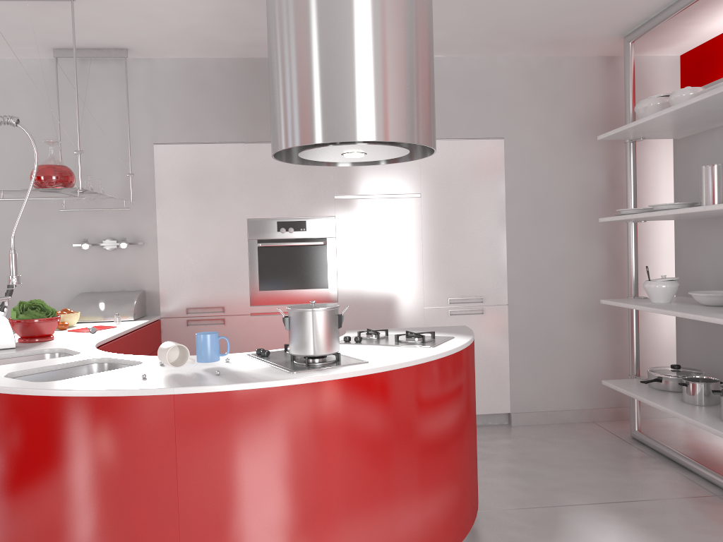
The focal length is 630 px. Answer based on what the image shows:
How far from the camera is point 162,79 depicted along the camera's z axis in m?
4.18

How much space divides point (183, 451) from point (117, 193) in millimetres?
2744

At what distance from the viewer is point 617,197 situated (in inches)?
176

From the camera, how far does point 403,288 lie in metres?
4.36

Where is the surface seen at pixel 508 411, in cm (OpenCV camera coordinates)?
(105, 100, 445)

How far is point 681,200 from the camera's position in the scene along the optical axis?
13.2 feet

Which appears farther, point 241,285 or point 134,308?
point 241,285

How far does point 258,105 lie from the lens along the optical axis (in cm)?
424

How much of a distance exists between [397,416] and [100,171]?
9.71 ft

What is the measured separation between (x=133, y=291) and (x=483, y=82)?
9.10 ft

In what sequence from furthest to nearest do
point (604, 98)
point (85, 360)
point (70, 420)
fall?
point (604, 98)
point (85, 360)
point (70, 420)

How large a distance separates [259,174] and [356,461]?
8.59 feet

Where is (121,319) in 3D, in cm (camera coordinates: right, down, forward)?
(-149, 30, 390)

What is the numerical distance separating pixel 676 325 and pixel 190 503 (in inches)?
135

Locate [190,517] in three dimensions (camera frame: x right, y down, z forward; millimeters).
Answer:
(-517, 748, 1898)

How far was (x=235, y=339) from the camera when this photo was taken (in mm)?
4268

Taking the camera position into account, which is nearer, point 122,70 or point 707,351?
point 707,351

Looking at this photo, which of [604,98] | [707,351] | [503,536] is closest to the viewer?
[503,536]

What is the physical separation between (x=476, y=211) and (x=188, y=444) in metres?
2.98

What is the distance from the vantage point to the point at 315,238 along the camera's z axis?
4295 millimetres

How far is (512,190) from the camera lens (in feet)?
14.4

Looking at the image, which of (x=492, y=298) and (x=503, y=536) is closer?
(x=503, y=536)

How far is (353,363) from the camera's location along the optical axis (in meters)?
2.16
